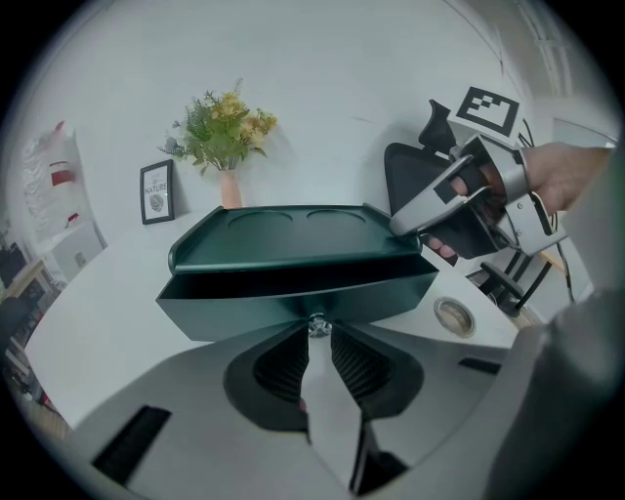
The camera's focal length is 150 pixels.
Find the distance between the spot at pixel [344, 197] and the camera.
Looks like 53.3 cm.

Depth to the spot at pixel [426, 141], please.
The camera is 33.5 cm from the spot at pixel [426, 141].

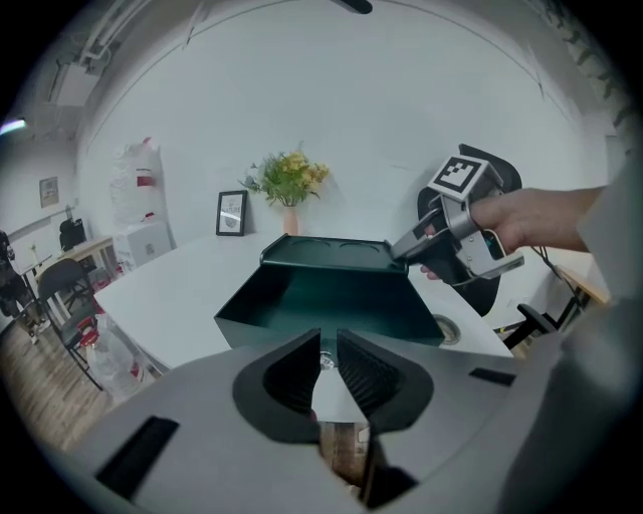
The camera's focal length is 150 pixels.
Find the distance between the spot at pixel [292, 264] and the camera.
Looks like 23.5 cm.

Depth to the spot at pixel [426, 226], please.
The camera is 18.6 cm from the spot at pixel [426, 226].

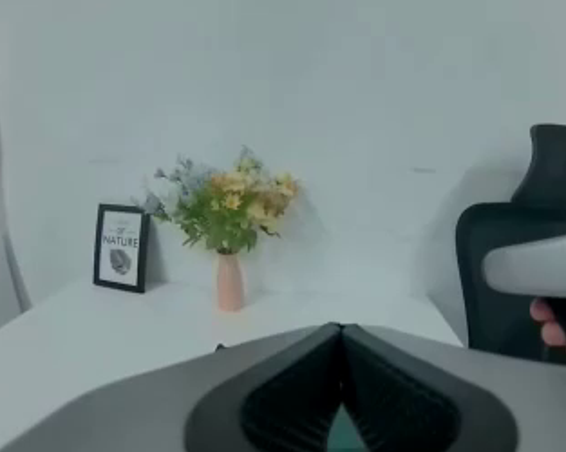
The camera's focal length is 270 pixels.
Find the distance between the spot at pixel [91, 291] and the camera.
Looks like 62.9 cm.

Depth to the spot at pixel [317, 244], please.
The camera is 62.1 cm from the spot at pixel [317, 244].

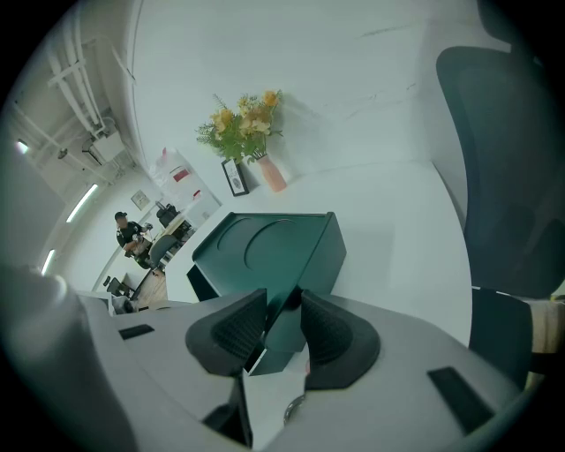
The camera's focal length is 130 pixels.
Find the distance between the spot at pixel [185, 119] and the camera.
Looks like 54.0 cm.

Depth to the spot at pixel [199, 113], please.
The camera is 47.0 cm from the spot at pixel [199, 113].

